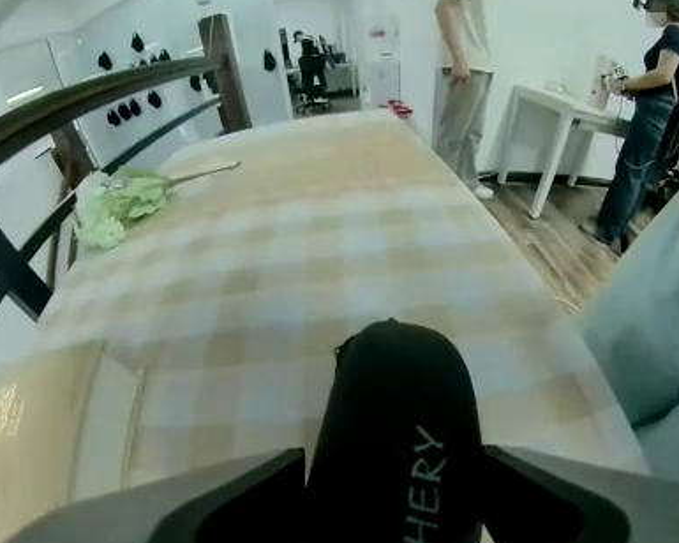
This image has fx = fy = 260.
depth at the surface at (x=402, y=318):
17.7 centimetres.
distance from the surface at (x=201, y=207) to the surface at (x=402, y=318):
33.4 centimetres.
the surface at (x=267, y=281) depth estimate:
22.9 centimetres.
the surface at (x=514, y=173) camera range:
182.4 centimetres.
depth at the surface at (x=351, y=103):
426.3 centimetres.
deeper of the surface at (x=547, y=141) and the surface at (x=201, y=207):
The surface at (x=547, y=141).
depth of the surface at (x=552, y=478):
5.0 centimetres.
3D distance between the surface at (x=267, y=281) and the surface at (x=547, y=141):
239.2 centimetres.
